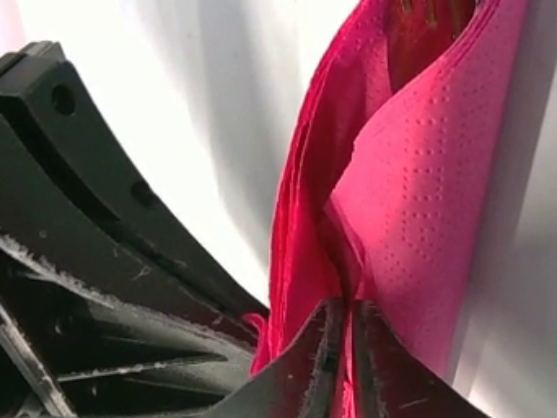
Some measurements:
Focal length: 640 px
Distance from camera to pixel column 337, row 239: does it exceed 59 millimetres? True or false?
True
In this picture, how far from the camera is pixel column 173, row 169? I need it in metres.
About 0.312 metres
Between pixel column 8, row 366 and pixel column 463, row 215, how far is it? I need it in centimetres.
About 14.3 centimetres
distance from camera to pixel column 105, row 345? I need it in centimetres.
About 19.2 centimetres
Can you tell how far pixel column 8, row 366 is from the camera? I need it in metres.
About 0.192 metres
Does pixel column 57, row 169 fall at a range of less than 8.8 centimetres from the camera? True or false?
False
